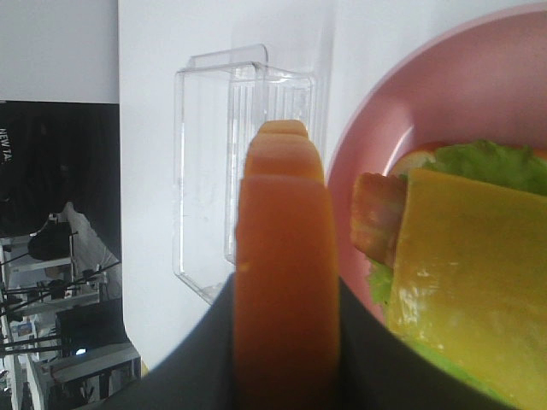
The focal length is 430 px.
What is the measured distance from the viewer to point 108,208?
3.494 feet

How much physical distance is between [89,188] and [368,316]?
1.180 m

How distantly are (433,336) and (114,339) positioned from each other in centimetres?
322.0

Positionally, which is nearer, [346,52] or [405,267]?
[405,267]

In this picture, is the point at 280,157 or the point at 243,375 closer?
the point at 243,375

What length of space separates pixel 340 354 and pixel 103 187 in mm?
1098

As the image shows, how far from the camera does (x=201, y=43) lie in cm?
43.2

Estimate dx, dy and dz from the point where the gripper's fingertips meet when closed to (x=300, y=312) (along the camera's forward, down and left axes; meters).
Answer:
(-0.047, -0.010, -0.005)

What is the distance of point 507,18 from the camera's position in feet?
0.555

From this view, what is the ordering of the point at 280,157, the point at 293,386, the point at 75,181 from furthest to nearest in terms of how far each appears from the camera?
the point at 75,181
the point at 280,157
the point at 293,386

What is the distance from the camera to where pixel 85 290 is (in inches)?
148.53

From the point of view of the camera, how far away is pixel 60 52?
24.97 inches

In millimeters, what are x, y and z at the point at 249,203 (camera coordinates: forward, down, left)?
(81, 3, 4)

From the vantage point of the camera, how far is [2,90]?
0.610m

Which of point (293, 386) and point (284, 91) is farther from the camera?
point (284, 91)

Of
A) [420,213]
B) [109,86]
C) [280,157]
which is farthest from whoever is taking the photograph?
[109,86]

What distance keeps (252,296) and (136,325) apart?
2.210 feet

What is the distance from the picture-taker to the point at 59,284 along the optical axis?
412.0cm

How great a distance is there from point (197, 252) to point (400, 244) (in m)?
0.256

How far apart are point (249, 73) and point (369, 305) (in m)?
0.217

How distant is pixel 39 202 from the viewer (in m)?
1.109

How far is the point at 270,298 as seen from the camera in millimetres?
74

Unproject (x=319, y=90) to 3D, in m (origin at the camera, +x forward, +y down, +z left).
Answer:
(0.295, -0.069, -0.032)

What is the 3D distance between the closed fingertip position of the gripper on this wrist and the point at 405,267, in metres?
0.097

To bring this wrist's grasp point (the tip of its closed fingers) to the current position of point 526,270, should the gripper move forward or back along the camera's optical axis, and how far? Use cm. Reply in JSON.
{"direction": "forward", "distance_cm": 3.7}

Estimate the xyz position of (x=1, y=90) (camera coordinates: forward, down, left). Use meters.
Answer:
(0.609, -0.140, 0.384)

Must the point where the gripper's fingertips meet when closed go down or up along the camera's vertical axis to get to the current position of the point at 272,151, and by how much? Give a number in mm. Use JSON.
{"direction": "up", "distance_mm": 41}
